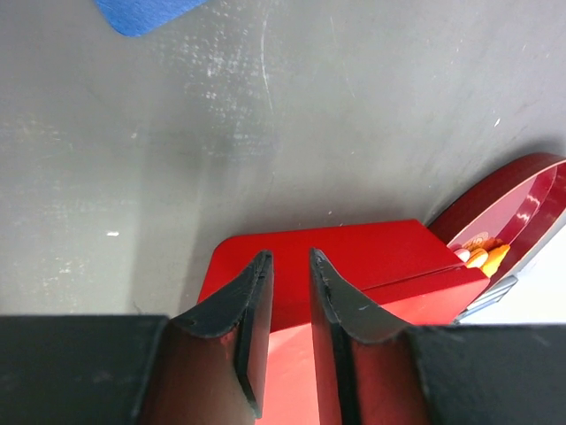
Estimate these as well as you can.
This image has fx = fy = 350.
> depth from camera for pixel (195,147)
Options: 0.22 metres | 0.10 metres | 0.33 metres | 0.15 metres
0.15 metres
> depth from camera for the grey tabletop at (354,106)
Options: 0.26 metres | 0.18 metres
0.18 metres
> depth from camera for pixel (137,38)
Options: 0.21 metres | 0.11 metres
0.11 metres
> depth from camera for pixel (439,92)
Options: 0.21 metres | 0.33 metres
0.21 metres
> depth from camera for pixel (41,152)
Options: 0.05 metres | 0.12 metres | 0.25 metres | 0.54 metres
0.12 metres
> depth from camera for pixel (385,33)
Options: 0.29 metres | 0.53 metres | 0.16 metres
0.16 metres
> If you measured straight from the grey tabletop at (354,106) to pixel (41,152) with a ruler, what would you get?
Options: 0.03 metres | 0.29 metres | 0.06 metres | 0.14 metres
0.14 metres
